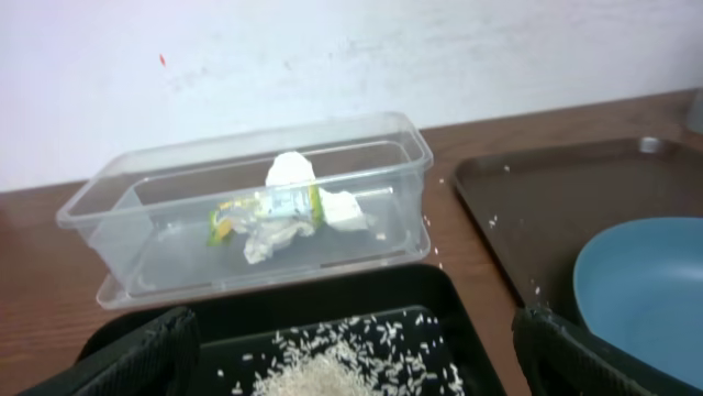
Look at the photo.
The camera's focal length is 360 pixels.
**Question:** How far into the scene is the light-blue bowl at (638, 273), counting from the camera?
**Answer:** 28.3 centimeters

**Question:** what's the side-to-side gap from the fingers to the light-blue bowl at (638, 273)
**Answer:** right 22.8 centimeters

